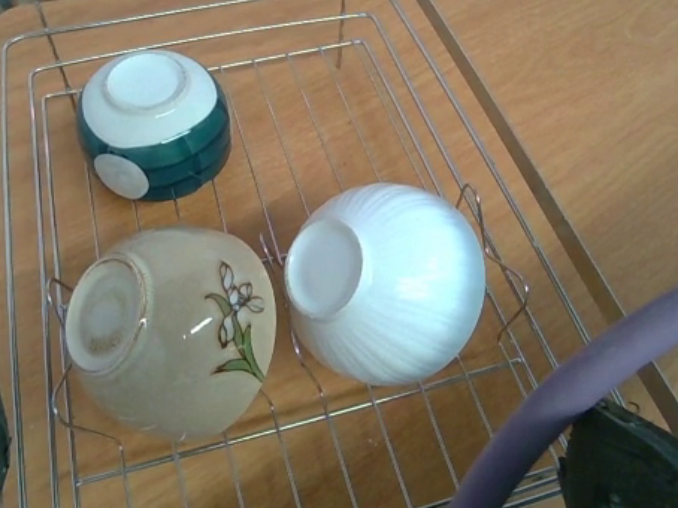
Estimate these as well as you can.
required jaw opening for the plain white bowl at pixel (386, 272)	104 millimetres
the teal-banded bowl at pixel (153, 120) width (real)	104 millimetres
closer to camera (the teal-banded bowl at pixel (153, 120) vs the plain white bowl at pixel (386, 272))	the plain white bowl
the rack depth estimate	523 millimetres
